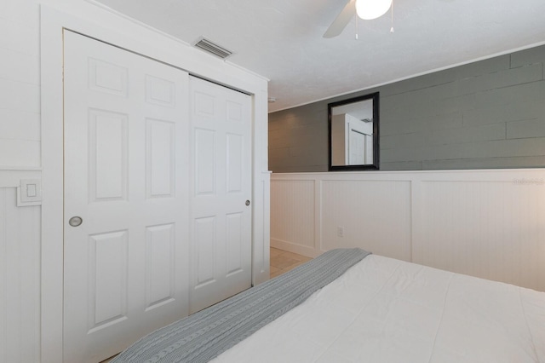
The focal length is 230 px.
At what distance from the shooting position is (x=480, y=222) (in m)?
2.22

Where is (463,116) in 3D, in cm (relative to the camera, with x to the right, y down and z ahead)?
(191, -65, 232)

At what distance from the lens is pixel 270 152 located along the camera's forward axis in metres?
3.98

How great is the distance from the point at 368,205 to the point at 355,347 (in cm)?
231

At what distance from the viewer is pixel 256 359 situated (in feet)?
2.52

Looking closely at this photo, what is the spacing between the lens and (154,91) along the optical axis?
1.77 meters

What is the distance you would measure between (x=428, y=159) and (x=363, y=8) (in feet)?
6.29

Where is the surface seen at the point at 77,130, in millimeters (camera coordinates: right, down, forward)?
(-1215, -315, 1442)

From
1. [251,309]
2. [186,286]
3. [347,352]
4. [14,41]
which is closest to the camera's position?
[347,352]

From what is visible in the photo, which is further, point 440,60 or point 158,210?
point 440,60

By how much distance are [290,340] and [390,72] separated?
2.70 meters

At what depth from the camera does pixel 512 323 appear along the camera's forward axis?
3.09 feet

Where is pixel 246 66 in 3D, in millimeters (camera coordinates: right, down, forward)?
(-261, -1158, 2328)

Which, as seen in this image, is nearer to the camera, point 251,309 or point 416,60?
point 251,309

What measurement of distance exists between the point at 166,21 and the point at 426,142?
2.69m

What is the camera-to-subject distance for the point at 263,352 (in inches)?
31.4

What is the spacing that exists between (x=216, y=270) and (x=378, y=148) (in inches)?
90.8

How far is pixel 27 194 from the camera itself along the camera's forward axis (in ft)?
4.18

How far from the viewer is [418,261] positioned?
2.56m

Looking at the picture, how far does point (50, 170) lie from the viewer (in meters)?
1.35

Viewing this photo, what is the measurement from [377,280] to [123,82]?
211cm

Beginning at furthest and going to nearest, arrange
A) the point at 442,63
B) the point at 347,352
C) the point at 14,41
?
the point at 442,63 > the point at 14,41 > the point at 347,352

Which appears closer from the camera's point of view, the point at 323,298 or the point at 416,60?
the point at 323,298
